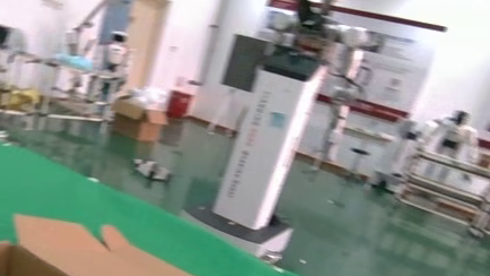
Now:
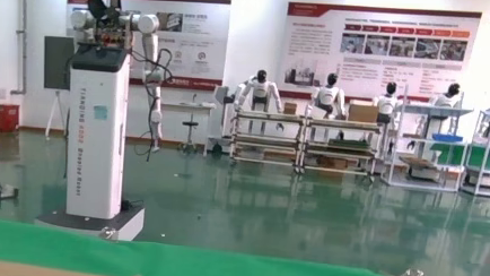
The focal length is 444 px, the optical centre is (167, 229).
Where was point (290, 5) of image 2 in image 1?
out of view
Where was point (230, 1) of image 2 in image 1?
[445, 29]
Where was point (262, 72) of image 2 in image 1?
[462, 114]
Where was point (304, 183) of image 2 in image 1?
[477, 249]
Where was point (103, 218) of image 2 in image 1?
[248, 227]
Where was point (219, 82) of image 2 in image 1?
[405, 114]
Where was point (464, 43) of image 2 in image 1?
out of view
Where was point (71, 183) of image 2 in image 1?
[226, 184]
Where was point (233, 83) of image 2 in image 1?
[422, 118]
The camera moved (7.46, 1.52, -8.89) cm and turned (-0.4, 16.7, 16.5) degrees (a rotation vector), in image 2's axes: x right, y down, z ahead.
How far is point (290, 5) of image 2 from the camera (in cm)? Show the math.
Match in image 1: out of view, so can't triangulate
Depth ~ 597.2 cm
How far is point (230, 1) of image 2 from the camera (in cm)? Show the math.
Match in image 1: (445, 29)
Lens distortion: too large to triangulate
Depth ~ 603.9 cm
